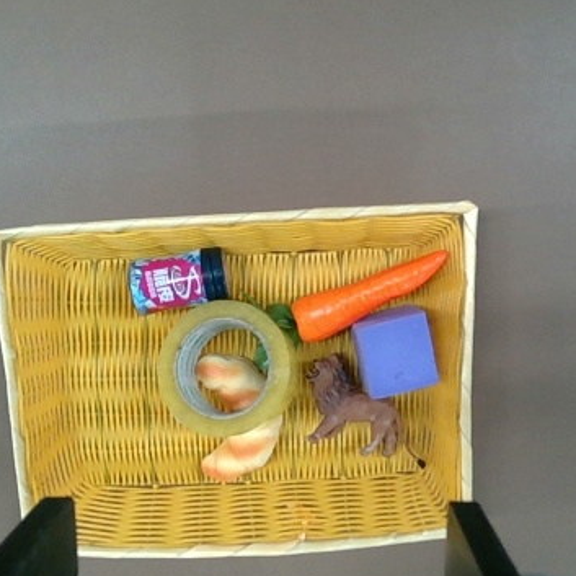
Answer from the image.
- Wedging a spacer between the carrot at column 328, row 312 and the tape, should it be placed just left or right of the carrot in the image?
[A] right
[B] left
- B
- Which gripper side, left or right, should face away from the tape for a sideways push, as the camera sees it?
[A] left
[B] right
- B
